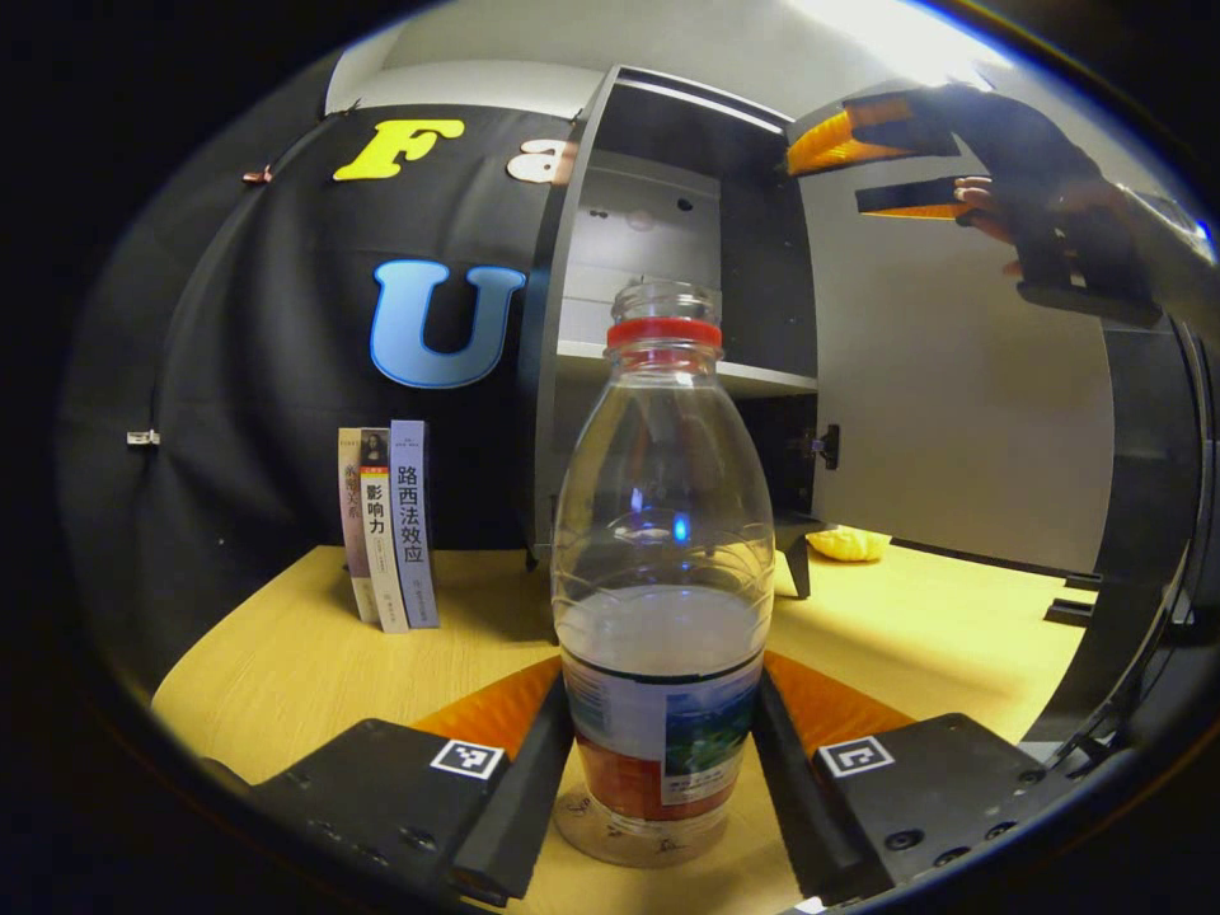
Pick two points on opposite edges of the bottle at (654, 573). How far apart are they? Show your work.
Actual span ~ 5.7 cm
Opposite edges: (550, 570), (771, 577)
Span in pixels = sqrt((771 - 550)**2 + (577 - 570)**2) = 221 px
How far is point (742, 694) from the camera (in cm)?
9.6
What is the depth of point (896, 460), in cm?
38.4
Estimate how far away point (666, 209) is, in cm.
67.2
